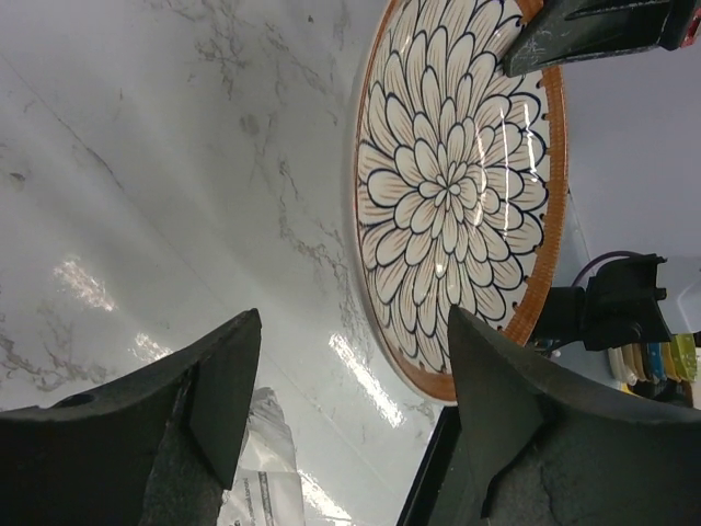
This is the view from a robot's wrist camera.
### I want the one farther from the camera, the spot at pixel 10,238 or the spot at pixel 275,187.
The spot at pixel 275,187.

### The spot at pixel 309,182 is how far from the camera?
270 mm.

### How far away from the viewer does the spot at pixel 540,83 sit?
247 mm.

### the spot at pixel 319,21 or the spot at pixel 420,128 nearer to camera
The spot at pixel 420,128.

### Estimate how far from the lens the spot at pixel 502,181 is.
260 mm.

